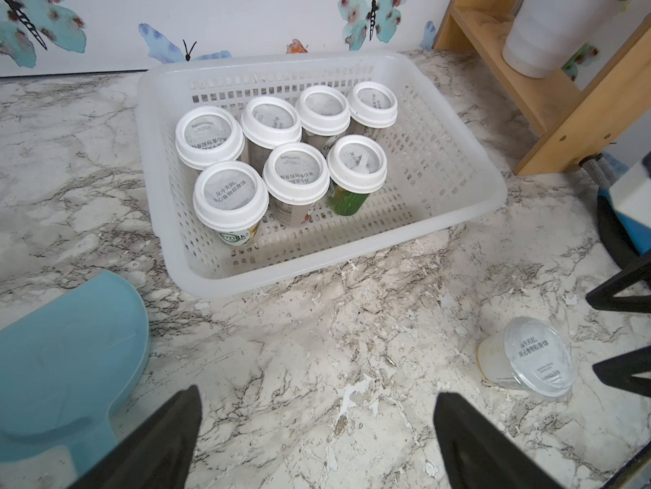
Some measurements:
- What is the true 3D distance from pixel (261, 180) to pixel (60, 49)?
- I'd say 418 mm.
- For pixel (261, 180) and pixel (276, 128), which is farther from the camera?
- The more distant is pixel (276, 128).
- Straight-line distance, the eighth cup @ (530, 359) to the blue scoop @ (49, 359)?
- Close to 458 mm.
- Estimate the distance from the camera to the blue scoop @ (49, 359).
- Close to 241 mm.
